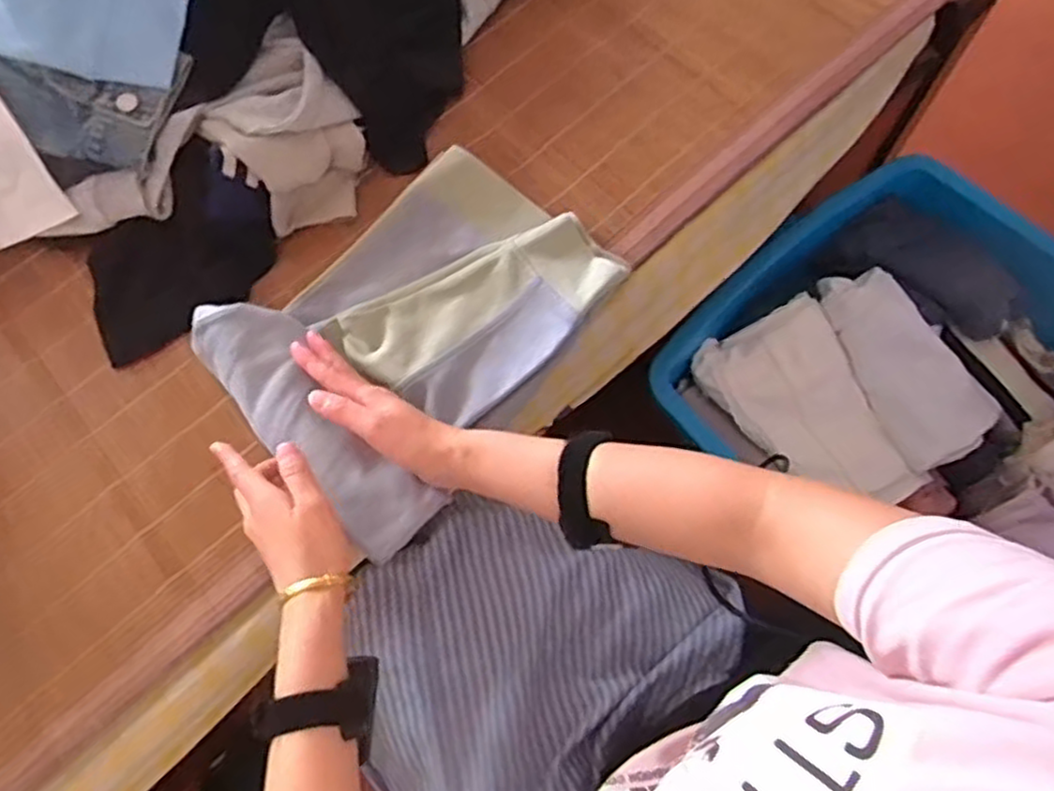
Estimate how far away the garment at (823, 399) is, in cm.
76.6
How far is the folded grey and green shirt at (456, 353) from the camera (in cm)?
59.4
